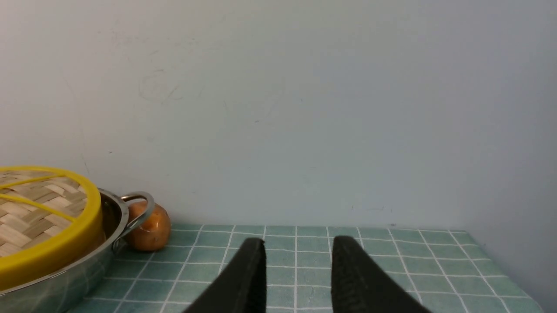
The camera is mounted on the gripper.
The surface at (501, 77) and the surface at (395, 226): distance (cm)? I get 26 cm.
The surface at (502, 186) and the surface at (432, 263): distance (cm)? I get 18 cm.
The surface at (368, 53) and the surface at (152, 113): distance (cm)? I get 31 cm.
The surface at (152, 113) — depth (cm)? About 57 cm from the camera.
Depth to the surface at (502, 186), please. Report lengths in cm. 59 cm.
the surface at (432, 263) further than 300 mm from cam yes
